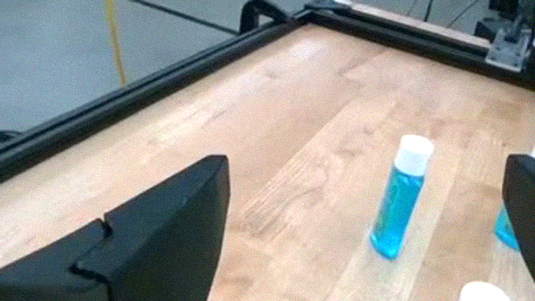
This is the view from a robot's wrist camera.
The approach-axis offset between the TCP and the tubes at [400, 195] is 21 cm.
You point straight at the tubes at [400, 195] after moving 5 cm right and 14 cm down.
